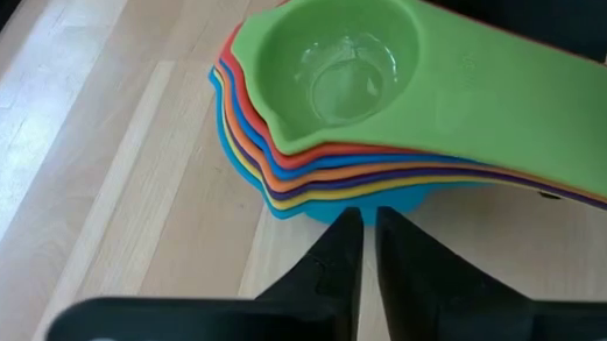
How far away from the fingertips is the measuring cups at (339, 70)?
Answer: The distance from the fingertips to the measuring cups at (339, 70) is 4.6 cm.
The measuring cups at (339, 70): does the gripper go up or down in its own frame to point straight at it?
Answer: In the gripper's own frame, pointing straight at the measuring cups at (339, 70) requires the gripper to move up.
